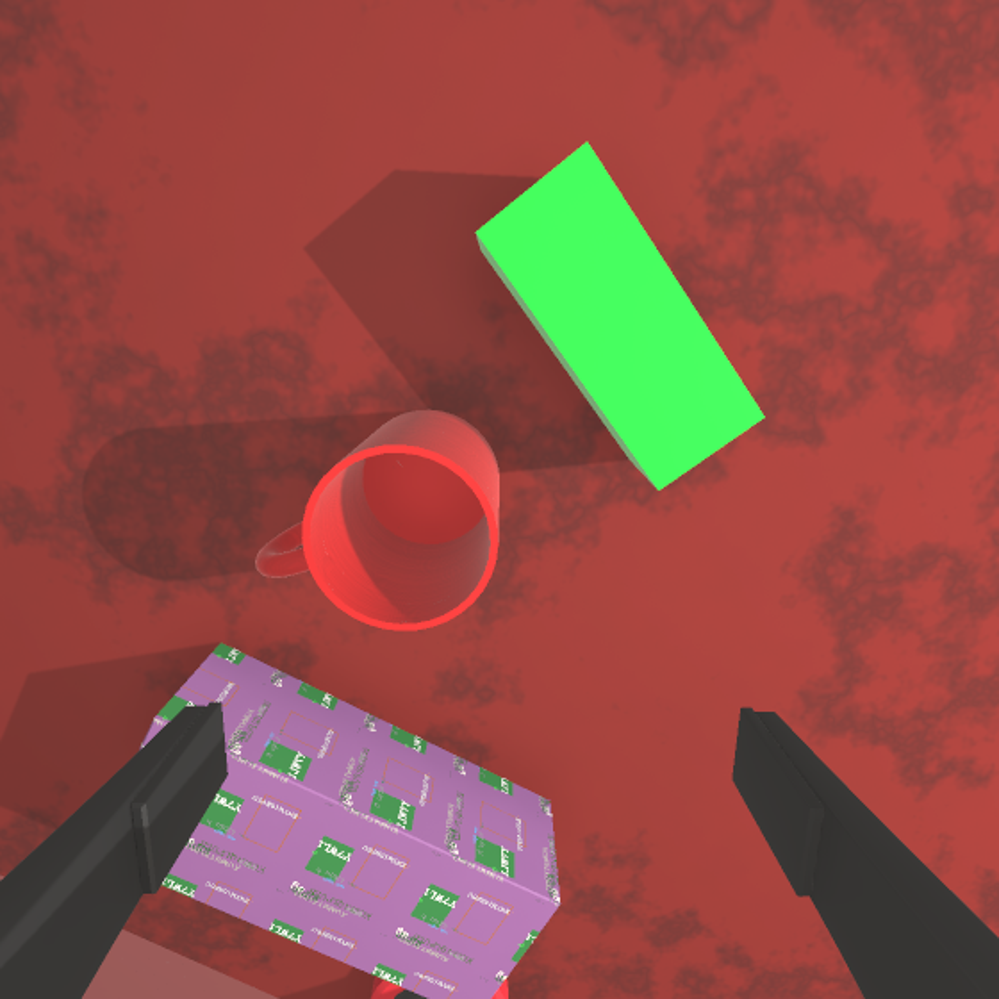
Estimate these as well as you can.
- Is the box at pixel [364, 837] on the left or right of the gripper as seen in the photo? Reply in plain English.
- Hmm, left.
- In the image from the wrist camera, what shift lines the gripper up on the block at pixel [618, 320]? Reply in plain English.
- Go 53 mm right and 81 mm up.
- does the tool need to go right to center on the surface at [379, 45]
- no
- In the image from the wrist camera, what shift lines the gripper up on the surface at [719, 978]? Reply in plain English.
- It needs 153 mm right and 337 mm down.
